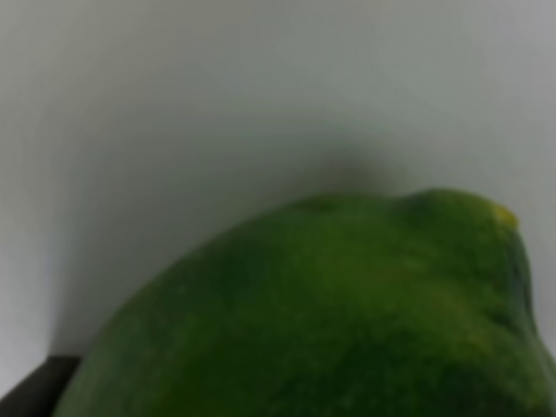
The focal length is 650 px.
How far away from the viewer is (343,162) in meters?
0.104

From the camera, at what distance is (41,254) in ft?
0.364

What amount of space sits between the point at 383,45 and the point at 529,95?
23mm

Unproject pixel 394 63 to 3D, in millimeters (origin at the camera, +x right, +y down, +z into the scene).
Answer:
(17, -21, 97)

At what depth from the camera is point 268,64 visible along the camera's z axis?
97 millimetres

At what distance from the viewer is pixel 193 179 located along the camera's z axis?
0.344 feet

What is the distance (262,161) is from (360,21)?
0.025m

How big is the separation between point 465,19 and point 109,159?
0.057 metres

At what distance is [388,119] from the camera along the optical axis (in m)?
0.101

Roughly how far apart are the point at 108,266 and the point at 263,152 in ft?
0.112

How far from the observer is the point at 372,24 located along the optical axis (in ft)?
0.310

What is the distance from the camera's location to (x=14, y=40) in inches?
3.74

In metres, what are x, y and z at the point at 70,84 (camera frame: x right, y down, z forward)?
(-0.031, -0.019, 0.098)

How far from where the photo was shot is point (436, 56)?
9.7cm

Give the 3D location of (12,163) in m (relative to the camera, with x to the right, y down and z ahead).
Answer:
(-0.042, -0.007, 0.103)

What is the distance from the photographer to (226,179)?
0.344 ft

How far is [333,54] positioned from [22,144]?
0.050 metres
